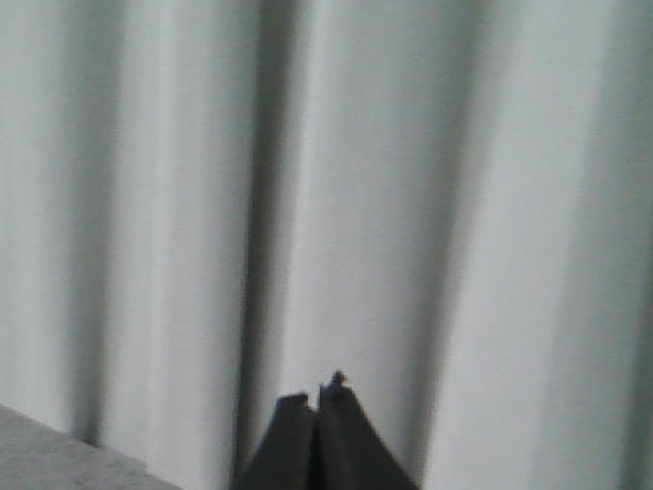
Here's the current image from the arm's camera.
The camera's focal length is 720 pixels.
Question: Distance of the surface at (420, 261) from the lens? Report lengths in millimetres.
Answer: About 479 mm.

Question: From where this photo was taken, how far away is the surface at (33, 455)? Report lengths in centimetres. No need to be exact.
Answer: About 59 cm.

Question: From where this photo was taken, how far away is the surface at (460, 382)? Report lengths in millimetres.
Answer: Approximately 457 mm.

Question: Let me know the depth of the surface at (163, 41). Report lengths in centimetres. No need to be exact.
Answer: I'd estimate 48 cm.

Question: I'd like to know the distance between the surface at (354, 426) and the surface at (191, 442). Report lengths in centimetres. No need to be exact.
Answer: Estimated: 50 cm.

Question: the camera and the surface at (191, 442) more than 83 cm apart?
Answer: no

